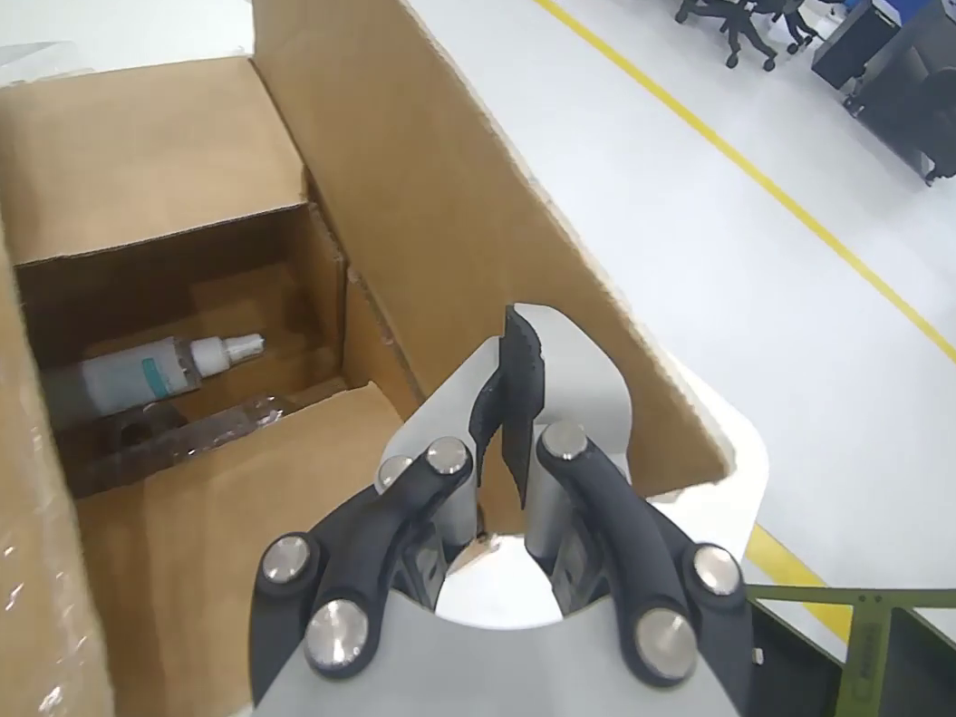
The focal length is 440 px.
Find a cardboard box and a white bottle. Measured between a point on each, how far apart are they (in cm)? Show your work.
Cardboard box: pixel (328, 196), depth ≈ 22.1 cm
White bottle: pixel (106, 385), depth ≈ 25.9 cm
Offset in the image plane ≈ 18.1 cm
Depth offset = 25.9 − 22.1 = 3.8 cm
Distance = √(offset in the image plane² + depth offset²) = √(18.1² + 3.8²) = 18.5 cm
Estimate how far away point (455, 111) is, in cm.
12.6
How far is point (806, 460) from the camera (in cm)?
127.7
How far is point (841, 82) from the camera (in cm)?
258.0
